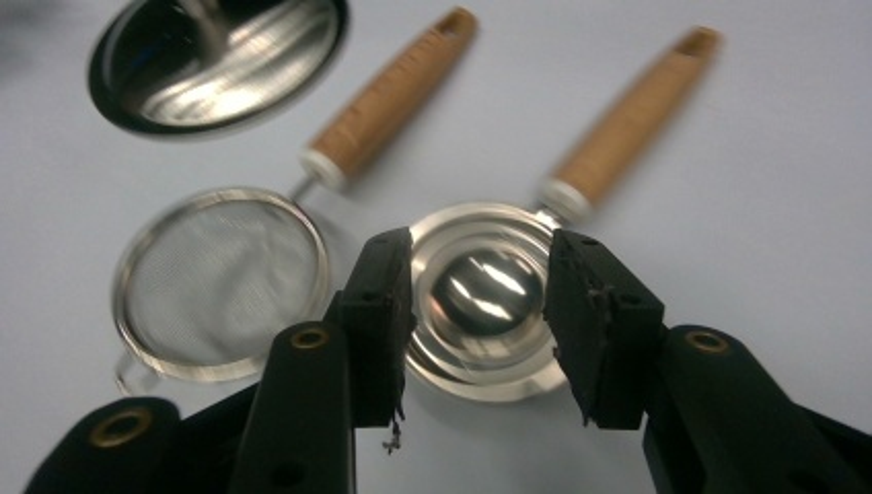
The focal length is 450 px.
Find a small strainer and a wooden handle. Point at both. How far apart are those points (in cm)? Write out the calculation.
Small strainer: pixel (223, 278), depth ≈ 18.1 cm
Wooden handle: pixel (358, 132), depth ≈ 17.7 cm
Offset across the image ≈ 8.1 cm
Depth offset = 18.1 − 17.7 = 0.4 cm
Distance = √(offset across the image² + depth offset²) = √(8.1² + 0.4²) = 8.1 cm
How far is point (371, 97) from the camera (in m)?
0.185
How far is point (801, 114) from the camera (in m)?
0.193
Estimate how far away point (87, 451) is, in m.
0.051
